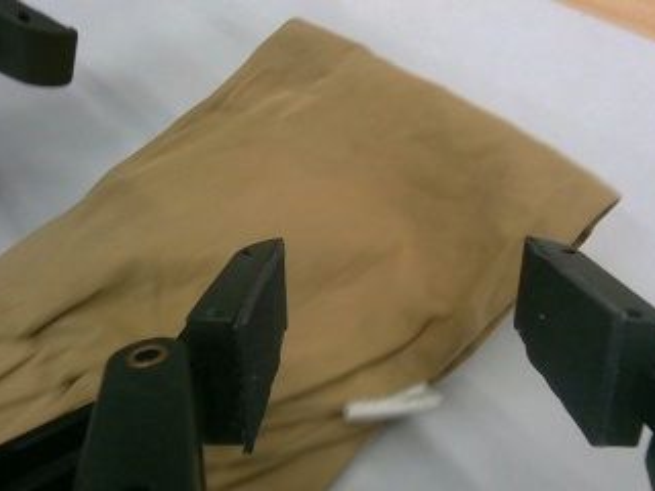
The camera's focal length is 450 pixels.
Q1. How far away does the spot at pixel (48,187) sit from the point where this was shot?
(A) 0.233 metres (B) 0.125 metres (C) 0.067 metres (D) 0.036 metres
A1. A

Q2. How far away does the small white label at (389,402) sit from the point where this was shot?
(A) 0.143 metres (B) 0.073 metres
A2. A

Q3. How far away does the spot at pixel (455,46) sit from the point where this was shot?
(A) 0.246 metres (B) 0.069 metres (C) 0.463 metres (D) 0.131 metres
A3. A

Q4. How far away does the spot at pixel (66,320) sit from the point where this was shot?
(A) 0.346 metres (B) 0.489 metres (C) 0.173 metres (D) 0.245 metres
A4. C

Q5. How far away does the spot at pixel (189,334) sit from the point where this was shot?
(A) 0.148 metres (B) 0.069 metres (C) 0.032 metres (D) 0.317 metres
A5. B

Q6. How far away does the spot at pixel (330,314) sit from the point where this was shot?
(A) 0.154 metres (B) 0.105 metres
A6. A

